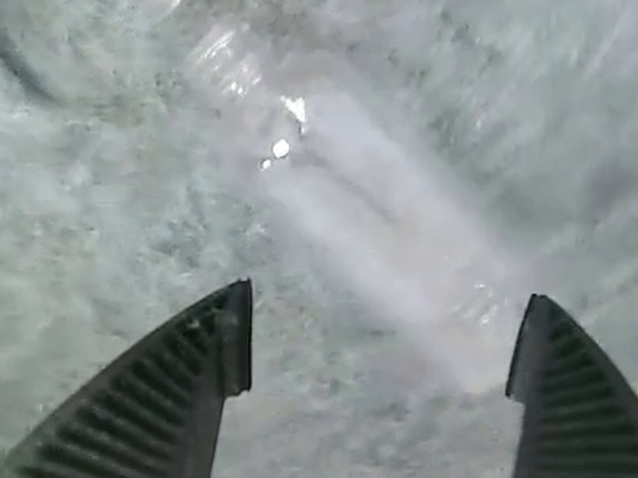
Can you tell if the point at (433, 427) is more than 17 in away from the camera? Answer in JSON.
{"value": false}
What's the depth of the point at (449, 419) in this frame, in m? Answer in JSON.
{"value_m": 0.237}
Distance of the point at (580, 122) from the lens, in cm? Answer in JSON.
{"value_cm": 19.5}
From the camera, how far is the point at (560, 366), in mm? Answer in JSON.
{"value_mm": 110}
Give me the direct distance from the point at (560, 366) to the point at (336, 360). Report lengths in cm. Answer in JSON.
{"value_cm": 12.1}
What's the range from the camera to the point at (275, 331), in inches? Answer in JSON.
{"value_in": 8.7}
